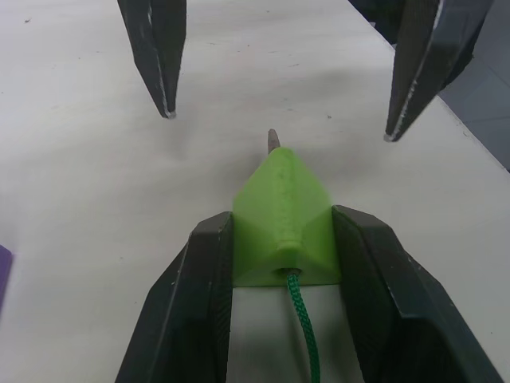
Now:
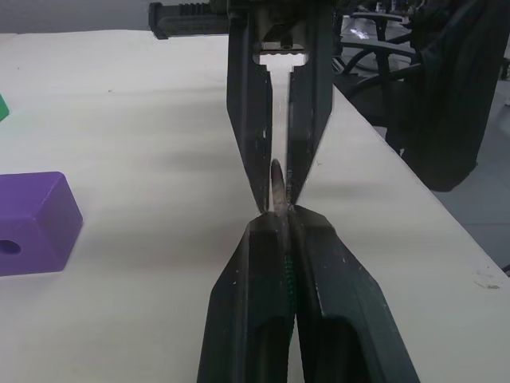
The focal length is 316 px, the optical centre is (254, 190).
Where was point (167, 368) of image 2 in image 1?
out of view
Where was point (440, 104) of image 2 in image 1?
out of view
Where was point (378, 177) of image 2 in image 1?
hidden
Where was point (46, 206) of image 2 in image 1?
out of view
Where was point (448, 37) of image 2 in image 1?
out of view
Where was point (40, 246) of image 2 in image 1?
out of view
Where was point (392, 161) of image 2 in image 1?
hidden
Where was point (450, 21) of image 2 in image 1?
out of view
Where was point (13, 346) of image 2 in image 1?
out of view
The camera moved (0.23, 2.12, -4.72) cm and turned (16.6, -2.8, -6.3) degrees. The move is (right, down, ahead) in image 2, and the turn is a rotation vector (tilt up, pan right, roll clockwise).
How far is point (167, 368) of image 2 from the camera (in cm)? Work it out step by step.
In image 1: out of view, so can't triangulate
Depth: about 9.5 cm
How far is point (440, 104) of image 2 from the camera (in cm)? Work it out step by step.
In image 1: out of view, so can't triangulate
Depth: about 86.3 cm
